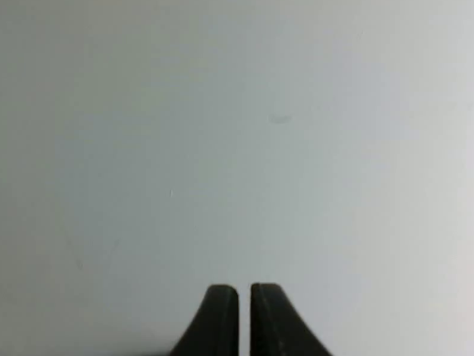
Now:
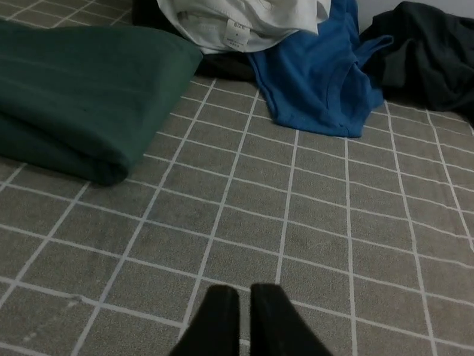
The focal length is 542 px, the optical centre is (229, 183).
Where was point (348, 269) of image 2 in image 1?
out of view
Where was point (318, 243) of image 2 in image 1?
out of view
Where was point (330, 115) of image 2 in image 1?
out of view
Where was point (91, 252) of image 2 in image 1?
out of view
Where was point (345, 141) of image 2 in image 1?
out of view
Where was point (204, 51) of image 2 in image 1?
out of view
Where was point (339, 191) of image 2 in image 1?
out of view
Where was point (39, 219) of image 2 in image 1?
out of view
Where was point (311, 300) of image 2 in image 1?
out of view
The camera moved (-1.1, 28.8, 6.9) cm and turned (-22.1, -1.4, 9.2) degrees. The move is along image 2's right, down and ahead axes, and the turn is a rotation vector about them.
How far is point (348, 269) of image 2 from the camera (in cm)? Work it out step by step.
Match in image 1: out of view, so can't triangulate
Estimated depth ≈ 36.0 cm
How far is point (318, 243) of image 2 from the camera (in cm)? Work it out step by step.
Match in image 1: out of view, so can't triangulate
Estimated depth ≈ 37.6 cm
